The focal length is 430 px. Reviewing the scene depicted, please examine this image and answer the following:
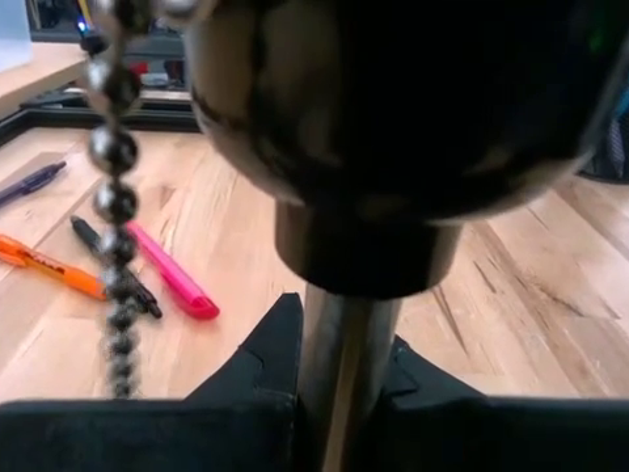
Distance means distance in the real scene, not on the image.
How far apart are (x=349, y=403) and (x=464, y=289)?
0.24m

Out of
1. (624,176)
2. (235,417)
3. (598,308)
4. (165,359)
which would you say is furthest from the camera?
(624,176)

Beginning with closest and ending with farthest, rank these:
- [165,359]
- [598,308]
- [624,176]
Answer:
[165,359] → [598,308] → [624,176]

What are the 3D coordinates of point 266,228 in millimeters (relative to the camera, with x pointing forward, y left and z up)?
(317, 37, 5)

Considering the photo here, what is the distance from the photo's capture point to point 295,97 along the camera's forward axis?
0.05m

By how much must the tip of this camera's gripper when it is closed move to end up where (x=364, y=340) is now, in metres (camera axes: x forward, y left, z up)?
(-0.052, -0.006, 0.006)

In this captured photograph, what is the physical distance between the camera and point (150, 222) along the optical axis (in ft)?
1.03

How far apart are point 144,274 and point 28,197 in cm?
15.1

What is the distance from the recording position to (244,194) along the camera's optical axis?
0.36m

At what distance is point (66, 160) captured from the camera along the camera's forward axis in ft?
1.26

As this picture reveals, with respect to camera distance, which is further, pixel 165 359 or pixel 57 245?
pixel 57 245

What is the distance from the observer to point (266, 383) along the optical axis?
0.06m

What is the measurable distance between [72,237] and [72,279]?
59 mm

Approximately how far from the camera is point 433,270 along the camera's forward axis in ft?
0.19

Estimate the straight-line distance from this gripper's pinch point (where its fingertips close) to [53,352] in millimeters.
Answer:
167

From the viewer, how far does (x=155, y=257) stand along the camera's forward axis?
0.27 m

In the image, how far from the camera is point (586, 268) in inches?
12.20

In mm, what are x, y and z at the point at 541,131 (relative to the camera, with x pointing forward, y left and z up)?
(47, -24, 11)

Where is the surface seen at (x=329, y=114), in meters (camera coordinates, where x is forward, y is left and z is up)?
(0.045, -0.001, 0.013)

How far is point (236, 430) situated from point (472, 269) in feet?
0.94

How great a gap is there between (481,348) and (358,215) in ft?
0.71

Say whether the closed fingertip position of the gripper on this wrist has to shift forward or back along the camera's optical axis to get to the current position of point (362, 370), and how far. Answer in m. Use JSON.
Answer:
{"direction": "back", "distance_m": 0.050}

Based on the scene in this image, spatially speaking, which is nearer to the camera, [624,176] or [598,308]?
[598,308]

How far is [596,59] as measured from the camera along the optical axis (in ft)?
0.14

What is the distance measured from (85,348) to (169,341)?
42 mm

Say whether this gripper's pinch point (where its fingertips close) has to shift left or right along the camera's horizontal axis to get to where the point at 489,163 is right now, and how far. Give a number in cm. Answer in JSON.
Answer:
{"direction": "right", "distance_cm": 1.8}

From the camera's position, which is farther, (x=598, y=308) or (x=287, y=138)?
(x=598, y=308)
